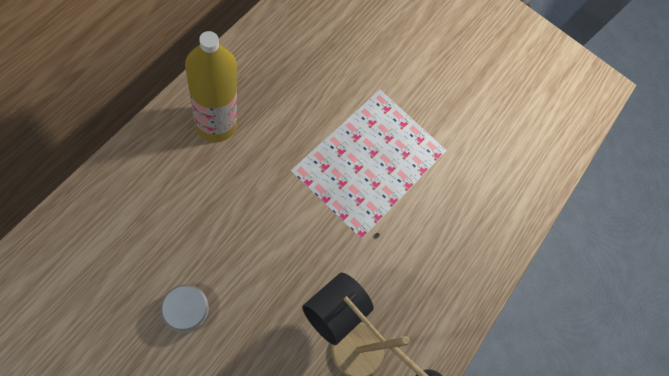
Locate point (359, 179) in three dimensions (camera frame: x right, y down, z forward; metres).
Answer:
(0.054, -0.019, 1.164)

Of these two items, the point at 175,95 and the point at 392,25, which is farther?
the point at 392,25

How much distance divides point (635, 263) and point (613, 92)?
3.818ft

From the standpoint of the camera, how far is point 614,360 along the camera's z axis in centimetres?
207.2

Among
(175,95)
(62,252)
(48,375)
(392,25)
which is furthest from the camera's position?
(392,25)

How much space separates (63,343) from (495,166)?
3.144 ft

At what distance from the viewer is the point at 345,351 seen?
40.44 inches

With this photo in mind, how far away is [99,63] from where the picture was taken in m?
1.14

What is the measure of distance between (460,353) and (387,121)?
52.3cm

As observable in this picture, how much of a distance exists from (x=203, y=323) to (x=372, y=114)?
0.58 m

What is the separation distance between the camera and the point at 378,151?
1194 mm

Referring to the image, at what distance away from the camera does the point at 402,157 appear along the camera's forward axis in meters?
1.20

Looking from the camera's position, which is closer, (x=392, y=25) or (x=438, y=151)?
(x=438, y=151)

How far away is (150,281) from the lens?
1.02 meters

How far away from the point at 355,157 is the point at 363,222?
0.493 feet

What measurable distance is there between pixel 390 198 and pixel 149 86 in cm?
70.9

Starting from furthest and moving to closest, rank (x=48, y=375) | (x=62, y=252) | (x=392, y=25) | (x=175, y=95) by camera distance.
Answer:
1. (x=392, y=25)
2. (x=175, y=95)
3. (x=62, y=252)
4. (x=48, y=375)

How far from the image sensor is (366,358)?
1029 mm

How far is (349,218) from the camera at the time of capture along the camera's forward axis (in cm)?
113.0

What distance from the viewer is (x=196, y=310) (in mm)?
984

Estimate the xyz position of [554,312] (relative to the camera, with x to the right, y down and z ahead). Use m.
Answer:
(0.862, 0.487, 2.094)

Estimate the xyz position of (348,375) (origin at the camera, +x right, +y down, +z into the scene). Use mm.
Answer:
(26, 357, 1016)

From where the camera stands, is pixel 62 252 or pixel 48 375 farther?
pixel 62 252
